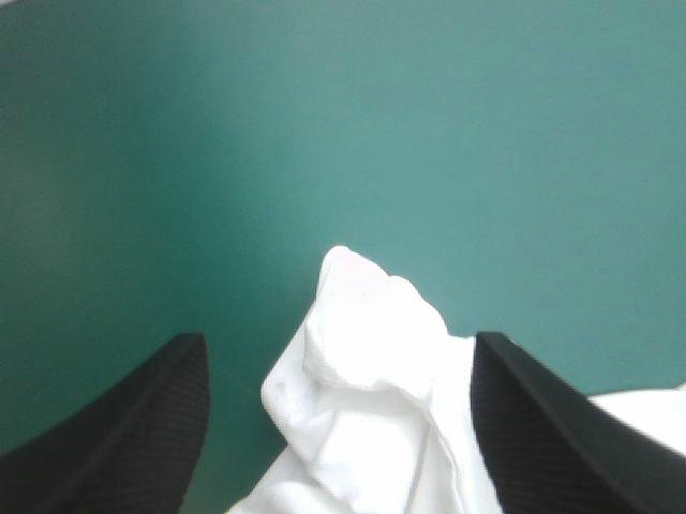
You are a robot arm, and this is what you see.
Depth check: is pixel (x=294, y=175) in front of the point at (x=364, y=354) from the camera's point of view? no
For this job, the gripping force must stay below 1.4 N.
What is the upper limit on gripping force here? 1.4 N
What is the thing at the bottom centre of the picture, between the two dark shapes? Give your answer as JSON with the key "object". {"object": "white cloth"}
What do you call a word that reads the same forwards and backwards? A word that reads the same in both directions is called a palindrome.
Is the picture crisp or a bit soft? A bit soft and blurry
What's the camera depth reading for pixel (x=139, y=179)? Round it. about 27 cm
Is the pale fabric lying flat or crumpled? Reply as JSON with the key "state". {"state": "crumpled"}
